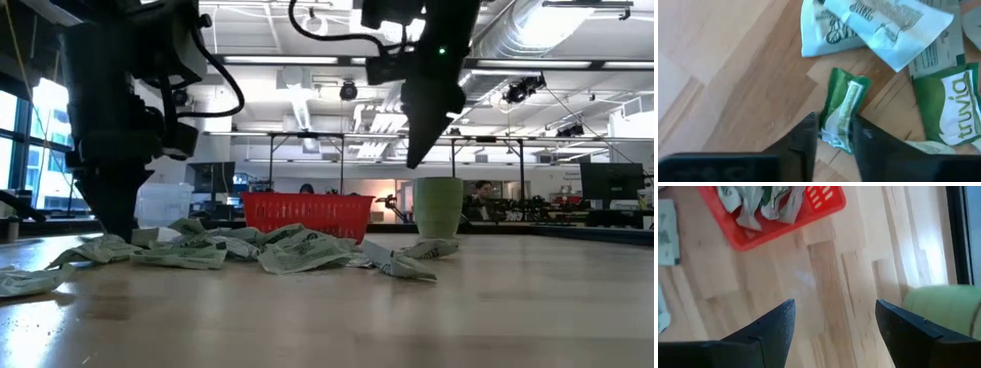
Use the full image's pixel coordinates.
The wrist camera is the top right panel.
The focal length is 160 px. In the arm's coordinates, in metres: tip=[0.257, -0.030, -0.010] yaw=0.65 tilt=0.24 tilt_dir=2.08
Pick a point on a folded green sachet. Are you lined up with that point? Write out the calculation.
Folded green sachet: at (843, 108)
Going straight down, the gripper lands at: (835, 121)
Gap right in the picture ≈ 0.003 m
Gap up in the picture ≈ 0.011 m
Picture right, in the arm's axes = (cos(yaw), sin(yaw)) = (cos(0.65), sin(0.65)) = (0.796, 0.605)
Picture up, in the arm's axes = (-sin(yaw), cos(yaw)) = (-0.605, 0.796)
Move = gap right × picture right + gap up × picture up = 0.003 × (0.796, 0.605) + 0.011 × (-0.605, 0.796) = (-0.004, 0.011) m
Target = tip + move = (0.257, -0.030) + (-0.004, 0.011) = (0.253, -0.019) m
Length of the move = √((-0.004)² + 0.011²) = 0.012 m
Lined up (within 0.02 m)? 0.012 < 0.02, so yes
